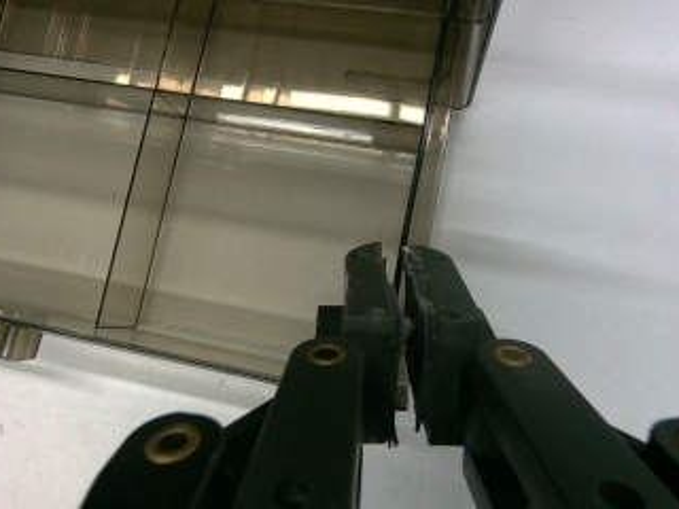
Tell me the distance from the viewpoint to the drawer at (257, 213).
~13.6 centimetres
Calculate the distance from point (474, 151) to point (580, 454).
~9.7 centimetres
Am I right that point (109, 149) is closer to the camera than point (667, 117), or not?
No
Judge whether point (580, 454) lies more than 2 centimetres away from the camera.
Yes
